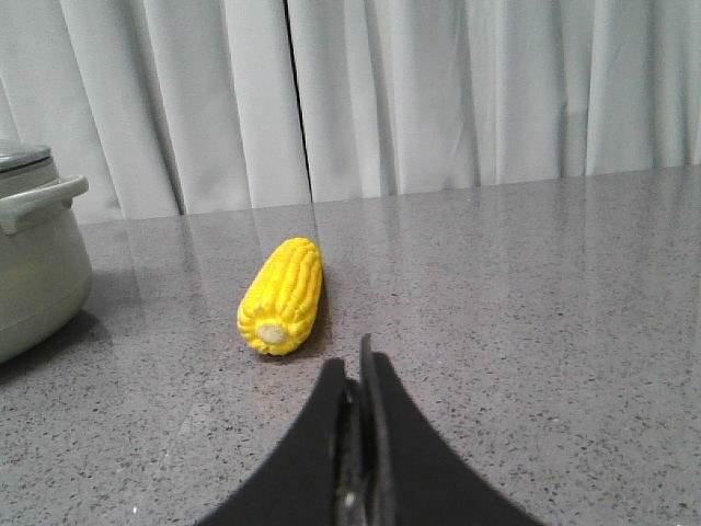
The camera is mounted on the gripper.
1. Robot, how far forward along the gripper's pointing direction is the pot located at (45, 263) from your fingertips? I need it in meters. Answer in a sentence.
For the fingertips to be even with the pot located at (45, 263), the arm must advance 0.269 m.
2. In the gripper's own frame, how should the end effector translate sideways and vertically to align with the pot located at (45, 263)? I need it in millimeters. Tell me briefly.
Go 225 mm left and 77 mm down.
